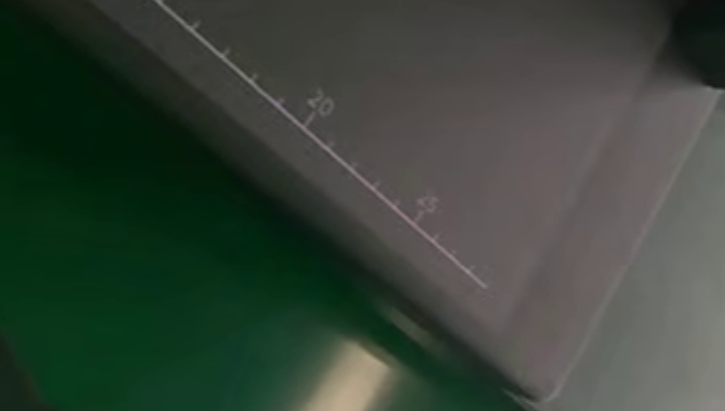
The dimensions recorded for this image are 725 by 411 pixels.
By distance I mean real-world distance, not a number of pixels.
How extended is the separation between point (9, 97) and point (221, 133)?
0.152 feet

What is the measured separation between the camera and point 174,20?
228 millimetres

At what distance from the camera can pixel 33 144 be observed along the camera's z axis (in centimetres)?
24.2

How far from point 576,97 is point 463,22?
0.175 ft

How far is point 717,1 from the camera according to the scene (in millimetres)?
319

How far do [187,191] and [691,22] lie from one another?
7.27 inches

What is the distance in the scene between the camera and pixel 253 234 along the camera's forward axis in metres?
0.276

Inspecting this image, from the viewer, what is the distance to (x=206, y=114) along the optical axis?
23.8cm

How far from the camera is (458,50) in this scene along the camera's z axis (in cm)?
27.5

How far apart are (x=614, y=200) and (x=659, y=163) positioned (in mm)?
27

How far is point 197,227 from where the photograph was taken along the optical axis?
0.873ft

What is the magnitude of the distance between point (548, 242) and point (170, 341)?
12.4cm

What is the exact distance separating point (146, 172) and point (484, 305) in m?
0.108

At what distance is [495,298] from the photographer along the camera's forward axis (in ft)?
0.982

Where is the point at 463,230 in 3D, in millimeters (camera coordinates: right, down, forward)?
(32, 8, 287)

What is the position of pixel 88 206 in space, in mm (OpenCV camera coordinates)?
(-66, 1, 251)

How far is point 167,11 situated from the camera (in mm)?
227

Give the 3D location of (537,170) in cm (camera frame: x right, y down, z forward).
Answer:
(5.8, -1.2, 30.1)
